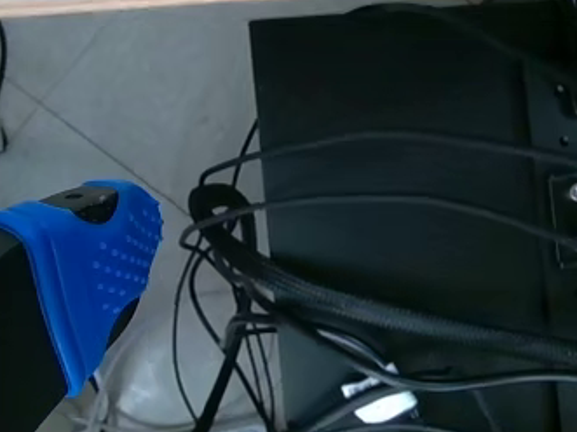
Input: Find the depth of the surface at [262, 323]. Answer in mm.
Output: 390 mm
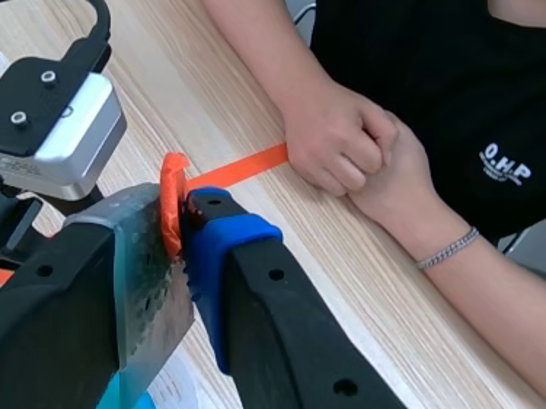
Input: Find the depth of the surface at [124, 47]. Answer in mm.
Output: 540 mm
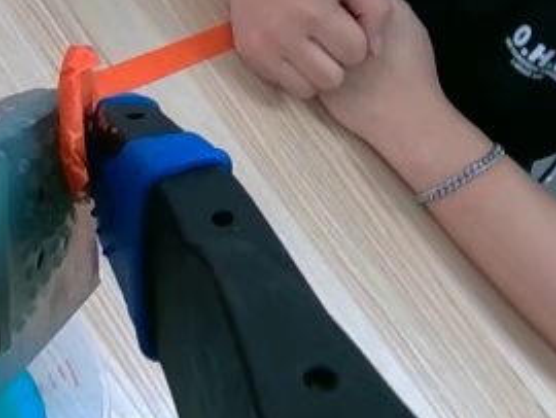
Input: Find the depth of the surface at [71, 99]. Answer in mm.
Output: 121 mm
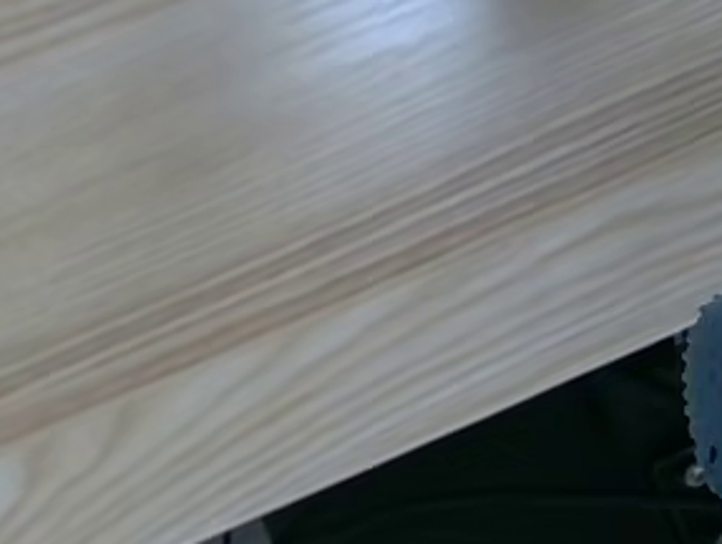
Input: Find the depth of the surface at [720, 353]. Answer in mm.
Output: 110 mm
